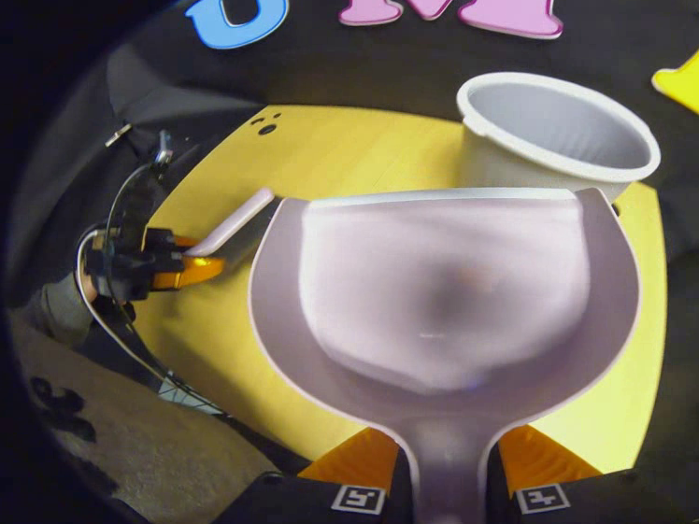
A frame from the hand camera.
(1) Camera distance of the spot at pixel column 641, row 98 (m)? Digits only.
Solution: 0.222
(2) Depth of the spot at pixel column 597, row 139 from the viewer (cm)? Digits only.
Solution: 26.2
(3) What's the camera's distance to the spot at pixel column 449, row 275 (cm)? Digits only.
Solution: 16.4
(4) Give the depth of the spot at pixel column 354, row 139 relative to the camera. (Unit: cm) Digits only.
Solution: 62.9
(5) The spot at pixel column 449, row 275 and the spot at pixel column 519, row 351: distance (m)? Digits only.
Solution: 0.064
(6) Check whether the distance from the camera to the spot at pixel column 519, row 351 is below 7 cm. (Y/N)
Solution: N
